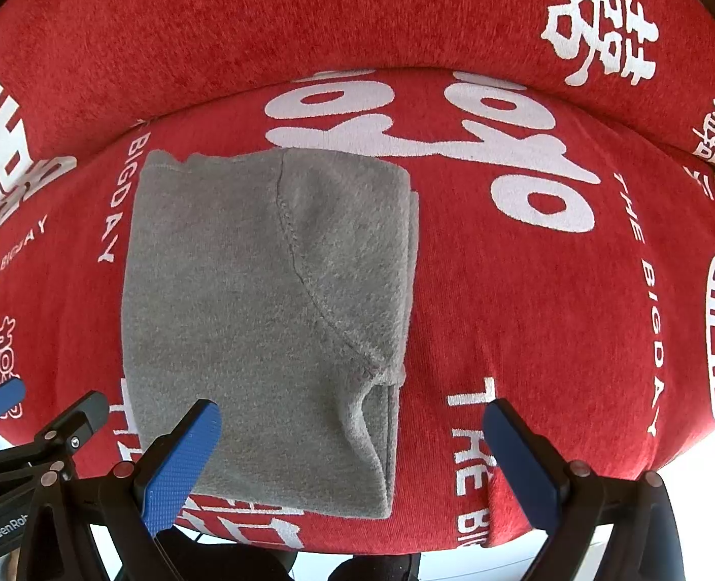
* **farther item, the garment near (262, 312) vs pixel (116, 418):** Pixel (116, 418).
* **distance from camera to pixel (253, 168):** 22.8 centimetres.
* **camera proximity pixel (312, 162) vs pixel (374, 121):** Pixel (312, 162).
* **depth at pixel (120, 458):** 23.0 centimetres.
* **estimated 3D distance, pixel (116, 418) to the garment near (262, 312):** 23.0 centimetres.
